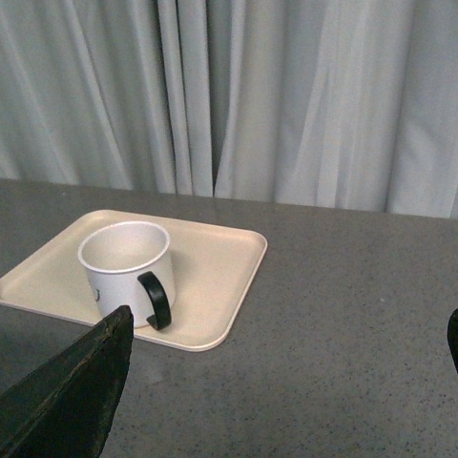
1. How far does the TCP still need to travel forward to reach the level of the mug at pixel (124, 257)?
298 millimeters
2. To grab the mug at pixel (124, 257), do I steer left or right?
left
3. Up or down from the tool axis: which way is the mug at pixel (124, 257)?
down
